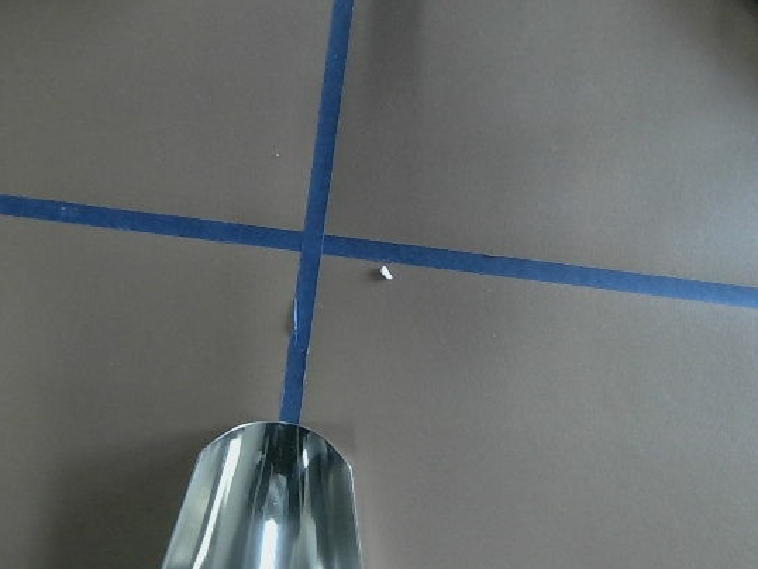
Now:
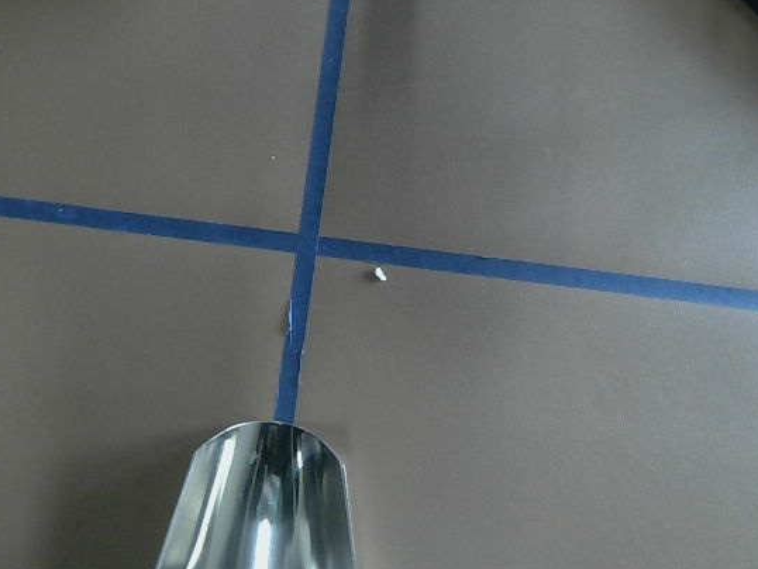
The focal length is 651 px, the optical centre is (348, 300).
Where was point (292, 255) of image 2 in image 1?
[297, 254]
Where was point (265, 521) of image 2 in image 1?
[271, 521]
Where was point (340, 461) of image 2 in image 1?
[346, 461]
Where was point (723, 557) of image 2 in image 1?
[731, 557]
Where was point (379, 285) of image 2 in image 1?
[385, 284]
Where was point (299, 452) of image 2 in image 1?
[305, 452]
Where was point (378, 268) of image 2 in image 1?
[384, 266]
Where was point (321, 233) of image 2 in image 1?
[327, 231]
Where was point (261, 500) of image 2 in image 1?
[267, 500]
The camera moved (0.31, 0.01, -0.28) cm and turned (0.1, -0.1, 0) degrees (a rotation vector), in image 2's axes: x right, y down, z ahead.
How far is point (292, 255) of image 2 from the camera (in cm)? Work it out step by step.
Match in image 1: (297, 254)
Lens distortion: small
Corrected for the turn = (297, 254) rotated by (-0.1, 0.1, 0) degrees = (298, 255)
Disparity in x = 298 − 292 = 6 px, too small to triangulate
Depth ≈ 32.8 cm
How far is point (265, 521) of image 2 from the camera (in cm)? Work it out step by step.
Match in image 1: (271, 521)
Lens distortion: small
Corrected for the turn = (271, 521) rotated by (-0.1, 0.1, 0) degrees = (272, 522)
Disparity in x = 272 − 265 = 7 px, too small to triangulate
Depth ≈ 30.5 cm
